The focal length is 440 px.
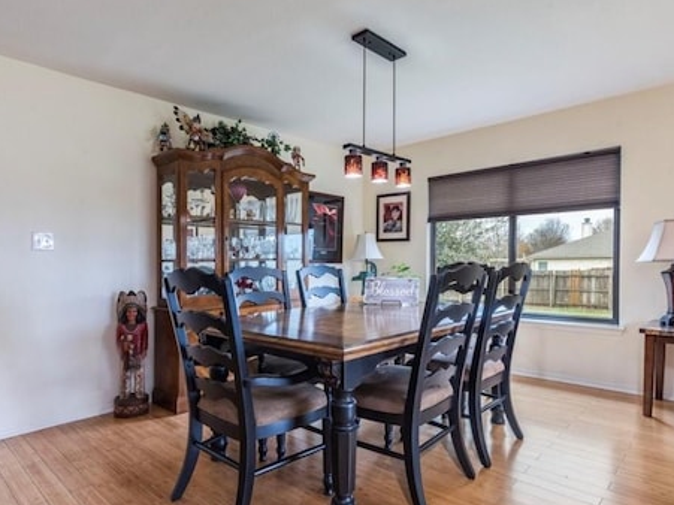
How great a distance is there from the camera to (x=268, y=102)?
3582mm

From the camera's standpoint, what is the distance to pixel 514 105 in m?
3.73

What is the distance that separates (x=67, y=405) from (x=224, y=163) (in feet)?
6.63

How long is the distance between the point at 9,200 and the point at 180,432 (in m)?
1.79

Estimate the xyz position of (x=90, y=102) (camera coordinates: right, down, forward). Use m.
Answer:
(-1.72, -1.04, 3.08)

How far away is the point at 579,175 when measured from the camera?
12.5 feet

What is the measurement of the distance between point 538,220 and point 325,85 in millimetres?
2287

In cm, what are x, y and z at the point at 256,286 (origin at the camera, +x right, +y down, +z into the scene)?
(-69, 29, 377)

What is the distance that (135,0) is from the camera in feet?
7.09

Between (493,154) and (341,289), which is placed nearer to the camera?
(341,289)

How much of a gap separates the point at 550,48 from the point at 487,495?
8.26 feet

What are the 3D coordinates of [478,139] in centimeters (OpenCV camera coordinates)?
(138, -109, 438)

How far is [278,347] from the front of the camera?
175 cm

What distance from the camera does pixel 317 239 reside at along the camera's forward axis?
481cm

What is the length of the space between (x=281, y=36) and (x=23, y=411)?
280 centimetres

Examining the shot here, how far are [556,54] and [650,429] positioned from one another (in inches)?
94.8

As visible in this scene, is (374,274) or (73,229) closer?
(73,229)

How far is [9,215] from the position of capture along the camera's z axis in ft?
8.90

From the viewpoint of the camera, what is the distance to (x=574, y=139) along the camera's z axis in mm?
3816

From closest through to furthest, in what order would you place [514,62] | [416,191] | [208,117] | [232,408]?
[232,408] < [514,62] < [208,117] < [416,191]

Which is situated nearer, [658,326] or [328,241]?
[658,326]

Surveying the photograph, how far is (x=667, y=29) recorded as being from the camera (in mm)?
2538

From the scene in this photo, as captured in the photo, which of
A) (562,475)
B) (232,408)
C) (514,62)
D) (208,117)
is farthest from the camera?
(208,117)
